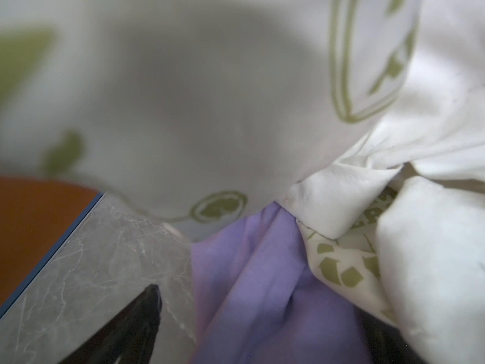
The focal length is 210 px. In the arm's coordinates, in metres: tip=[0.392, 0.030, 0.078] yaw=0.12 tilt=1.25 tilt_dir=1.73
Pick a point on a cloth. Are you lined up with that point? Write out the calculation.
Cloth: at (272, 317)
Spot straight below the gripper: (265, 310)
Error right in the picture ≈ 0.003 m
Error up in the picture ≈ -0.001 m
Picture right, in the arm's axes = (cos(yaw), sin(yaw)) = (cos(0.12), sin(0.12)) = (0.993, 0.120)
Picture up, in the arm's axes = (-sin(yaw), cos(yaw)) = (-0.120, 0.993)
Move = error right · picture right + error up · picture up = 0.003 · (0.993, 0.120) + (-0.001) · (-0.120, 0.993) = (0.003, -0.001) m
Goal = tip + move = (0.392, 0.030) + (0.003, -0.001) = (0.395, 0.029) m
Length of the move = √(0.003² + (-0.001)²) = 0.003 m
Lined up (within 0.02 m)? 0.003 < 0.02, so yes
